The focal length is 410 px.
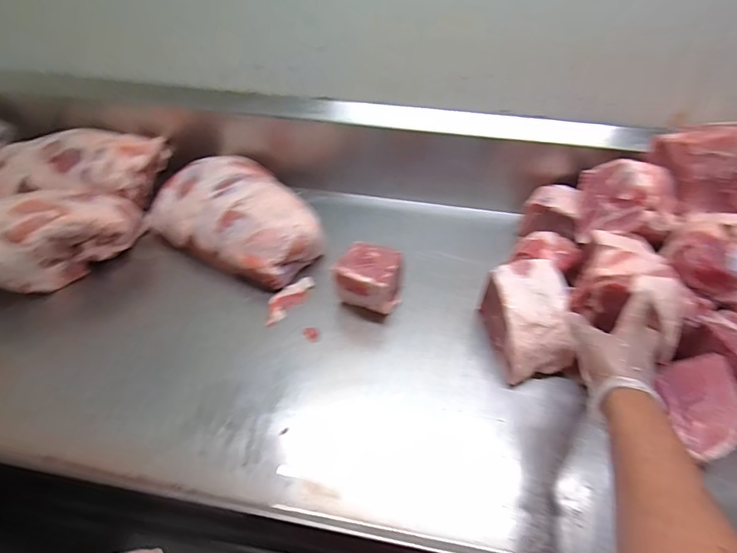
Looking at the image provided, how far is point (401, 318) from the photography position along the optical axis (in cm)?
71.9

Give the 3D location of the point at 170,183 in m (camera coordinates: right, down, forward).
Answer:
(-0.396, -0.186, 0.832)

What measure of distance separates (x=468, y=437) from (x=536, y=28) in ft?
2.167

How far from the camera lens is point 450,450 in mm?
573

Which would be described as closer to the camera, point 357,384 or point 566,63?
point 357,384

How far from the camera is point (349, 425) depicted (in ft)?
1.938

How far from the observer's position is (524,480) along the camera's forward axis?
1.771 feet

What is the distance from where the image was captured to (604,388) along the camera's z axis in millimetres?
426

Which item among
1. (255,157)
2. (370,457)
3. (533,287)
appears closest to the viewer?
(370,457)

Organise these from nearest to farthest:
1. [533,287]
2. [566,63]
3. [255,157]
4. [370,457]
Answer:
[370,457], [533,287], [566,63], [255,157]

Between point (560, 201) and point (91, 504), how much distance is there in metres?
1.375

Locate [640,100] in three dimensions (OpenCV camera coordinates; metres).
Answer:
(0.477, -0.307, 0.719)

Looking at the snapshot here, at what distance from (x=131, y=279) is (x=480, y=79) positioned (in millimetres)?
750

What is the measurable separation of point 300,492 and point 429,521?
167 mm

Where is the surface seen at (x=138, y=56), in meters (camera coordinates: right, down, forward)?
(-0.557, -0.531, 1.007)

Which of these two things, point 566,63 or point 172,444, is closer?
point 172,444

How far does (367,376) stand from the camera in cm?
63.9

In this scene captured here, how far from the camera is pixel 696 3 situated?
0.642 metres

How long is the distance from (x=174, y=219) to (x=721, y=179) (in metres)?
0.937

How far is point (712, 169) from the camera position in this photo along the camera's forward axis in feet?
2.163

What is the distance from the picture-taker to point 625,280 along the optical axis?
0.551 m

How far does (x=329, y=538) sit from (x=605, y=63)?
1281 millimetres
